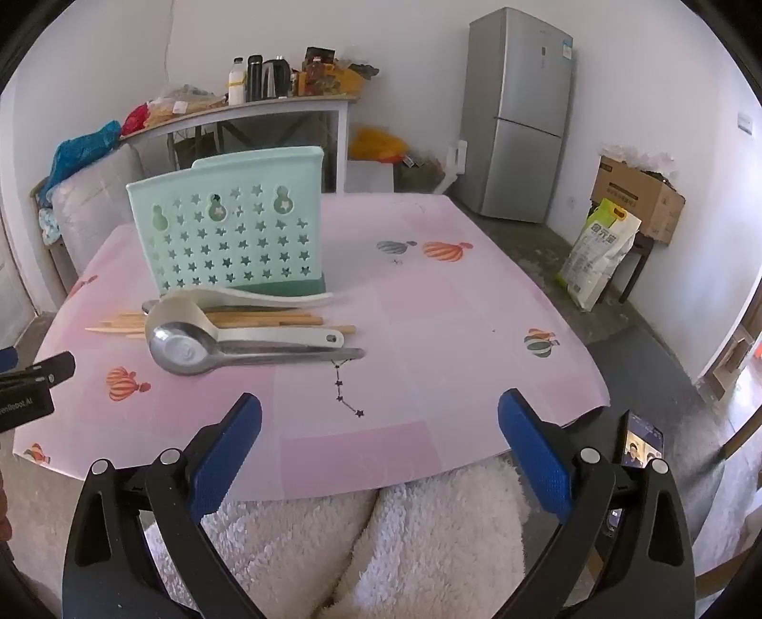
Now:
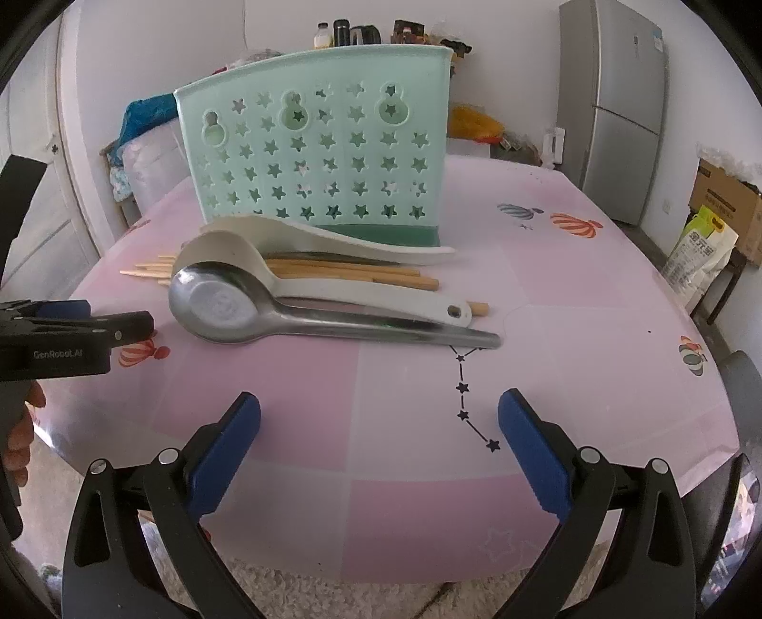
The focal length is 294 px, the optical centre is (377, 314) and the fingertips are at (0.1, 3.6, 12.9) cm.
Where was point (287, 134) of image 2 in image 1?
[213, 224]
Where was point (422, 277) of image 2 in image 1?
[312, 317]
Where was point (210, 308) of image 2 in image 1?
[177, 353]
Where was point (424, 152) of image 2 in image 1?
[306, 230]
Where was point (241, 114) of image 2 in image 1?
[179, 208]
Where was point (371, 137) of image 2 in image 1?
[269, 224]
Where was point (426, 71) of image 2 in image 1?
[304, 173]
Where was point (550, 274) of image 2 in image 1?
[409, 299]
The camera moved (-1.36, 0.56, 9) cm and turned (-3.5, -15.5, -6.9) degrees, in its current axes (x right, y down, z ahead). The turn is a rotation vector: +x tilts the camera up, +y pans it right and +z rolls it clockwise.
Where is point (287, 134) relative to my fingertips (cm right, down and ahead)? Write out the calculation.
Match in image 1: (213, 224)
Lens distortion: too large to triangulate
Depth by eye ≈ 14.9 cm
Right of the camera ≈ -5.5 cm
Down from the camera ≈ -11.0 cm
From the fingertips = (right, down, depth) − fingertips = (-5.5, -11.0, 14.9) − (0.1, 3.6, 12.9) = (-5.6, -14.6, 2.0) cm
Between the fingers? no
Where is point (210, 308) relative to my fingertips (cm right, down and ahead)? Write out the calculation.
Match in image 1: (177, 353)
Lens distortion: too large to triangulate
Depth by eye ≈ 13.2 cm
Right of the camera ≈ -8.5 cm
Down from the camera ≈ -0.3 cm
From the fingertips = (right, down, depth) − fingertips = (-8.5, -0.3, 13.2) − (0.1, 3.6, 12.9) = (-8.6, -3.9, 0.3) cm
Between the fingers? no
